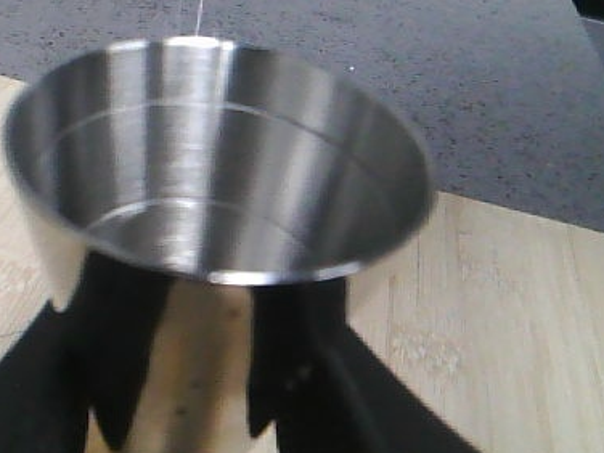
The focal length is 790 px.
Prompt: For alignment with the jigger @ (x=206, y=180), what lateral step should the arm take?
Response: It comes to 3 millimetres right.

Prompt: In the wrist image, what vertical offset does the jigger @ (x=206, y=180) have from the end effector's pointing axis?
Response: Moving 23 millimetres up aligns it.

Prompt: What forward distance along the tool axis separates the fingertips from the jigger @ (x=206, y=180)?
Response: 8 millimetres forward.

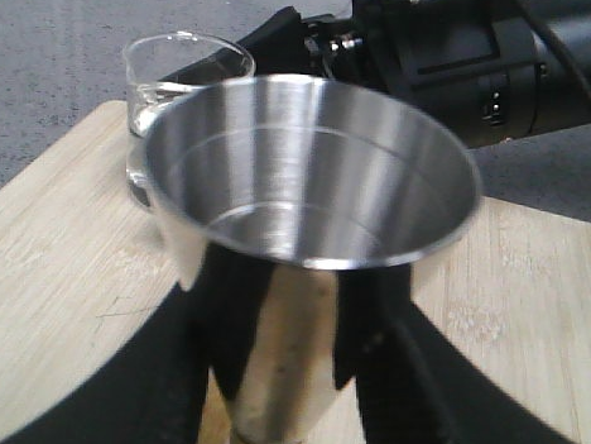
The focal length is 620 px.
Prompt: For alignment with the jigger @ (x=306, y=194), what lateral step should the arm take?
Response: It comes to 4 millimetres right.

Prompt: In the wrist image, what vertical offset does the jigger @ (x=306, y=194) have from the end effector's pointing axis?
Response: Moving 22 millimetres up aligns it.

Prompt: What forward distance along the tool axis separates the fingertips from the jigger @ (x=306, y=194)?
Response: 6 millimetres forward.

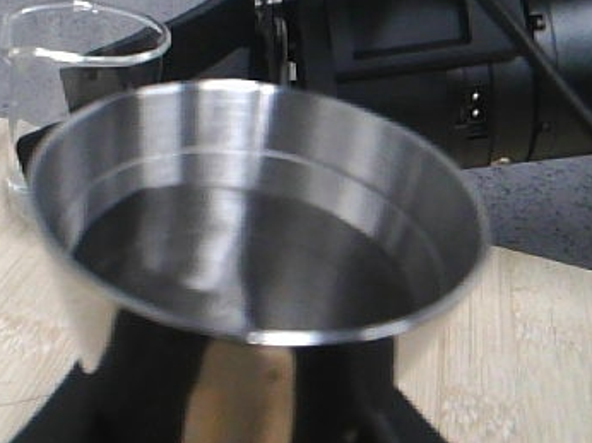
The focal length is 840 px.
Prompt: For alignment with the jigger @ (x=259, y=245), what lateral step should the arm take?
Response: It comes to 5 millimetres right.

Prompt: In the wrist image, what vertical offset does the jigger @ (x=259, y=245) have from the end effector's pointing axis?
Response: Moving 22 millimetres up aligns it.

Prompt: What forward distance along the tool axis separates the fingertips from the jigger @ (x=259, y=245)?
Response: 6 millimetres forward.

